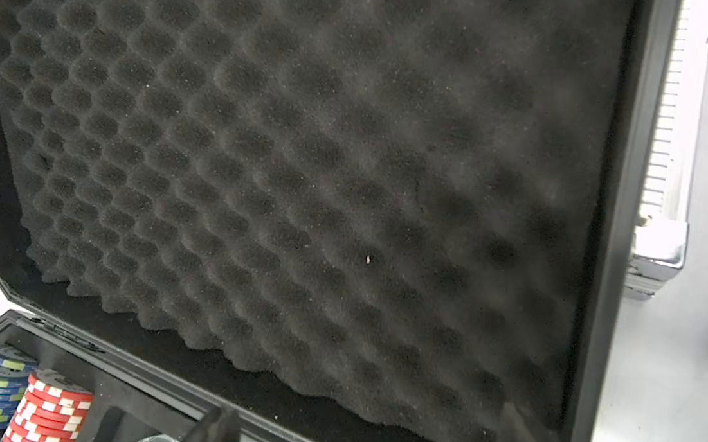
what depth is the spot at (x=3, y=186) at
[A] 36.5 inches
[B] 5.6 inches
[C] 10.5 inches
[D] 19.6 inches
C
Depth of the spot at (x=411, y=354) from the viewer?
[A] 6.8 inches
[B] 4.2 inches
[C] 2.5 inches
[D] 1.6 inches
A
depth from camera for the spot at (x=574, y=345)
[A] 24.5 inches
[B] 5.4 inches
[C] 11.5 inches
B
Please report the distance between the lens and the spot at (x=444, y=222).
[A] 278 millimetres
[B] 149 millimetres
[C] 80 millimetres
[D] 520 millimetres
B
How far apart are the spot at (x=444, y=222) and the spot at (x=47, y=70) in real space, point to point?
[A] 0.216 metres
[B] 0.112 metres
A
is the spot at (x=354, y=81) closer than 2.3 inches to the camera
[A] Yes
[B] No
B
